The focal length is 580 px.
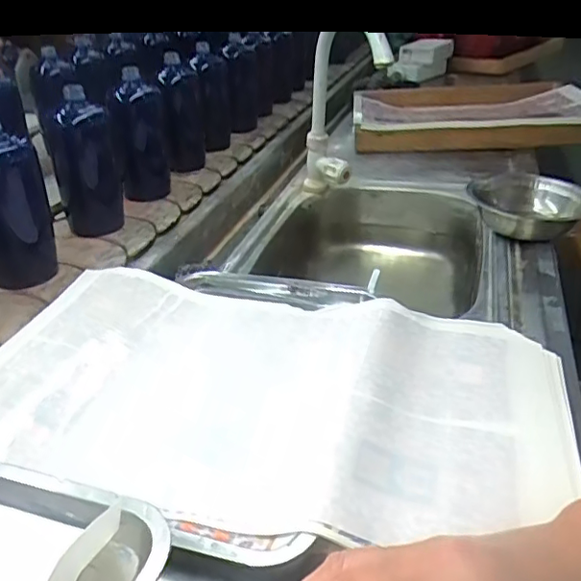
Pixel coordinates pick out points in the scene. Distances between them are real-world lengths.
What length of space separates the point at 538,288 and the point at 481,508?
13.27 inches

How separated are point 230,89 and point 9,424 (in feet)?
2.641

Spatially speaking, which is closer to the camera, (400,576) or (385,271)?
(400,576)

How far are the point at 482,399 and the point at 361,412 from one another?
10.9 cm

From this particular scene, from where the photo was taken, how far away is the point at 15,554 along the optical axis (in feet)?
1.143

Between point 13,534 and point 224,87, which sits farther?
point 224,87

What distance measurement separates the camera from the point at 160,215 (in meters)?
0.874

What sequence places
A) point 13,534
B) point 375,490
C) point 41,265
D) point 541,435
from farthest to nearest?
point 41,265 > point 541,435 > point 375,490 > point 13,534

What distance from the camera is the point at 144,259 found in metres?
0.735

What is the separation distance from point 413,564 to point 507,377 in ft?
1.126

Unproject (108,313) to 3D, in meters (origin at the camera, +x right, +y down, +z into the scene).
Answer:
(-0.192, 0.024, 0.613)

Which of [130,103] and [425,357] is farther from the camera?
[130,103]

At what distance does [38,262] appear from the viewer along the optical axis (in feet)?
2.310

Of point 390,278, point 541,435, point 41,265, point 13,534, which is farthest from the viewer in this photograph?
point 390,278

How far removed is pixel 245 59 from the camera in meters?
1.120

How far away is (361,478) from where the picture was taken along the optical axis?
0.422 meters

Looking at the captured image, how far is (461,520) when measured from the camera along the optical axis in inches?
15.78

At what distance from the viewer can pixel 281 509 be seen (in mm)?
404

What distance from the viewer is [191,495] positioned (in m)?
0.432

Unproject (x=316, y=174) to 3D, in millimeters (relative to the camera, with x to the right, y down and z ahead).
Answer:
(45, -200, 1000)

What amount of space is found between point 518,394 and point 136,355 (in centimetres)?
35.7

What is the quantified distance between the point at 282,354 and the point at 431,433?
0.534 feet

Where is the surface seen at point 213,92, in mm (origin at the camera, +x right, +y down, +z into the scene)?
(-147, -379, 1108)
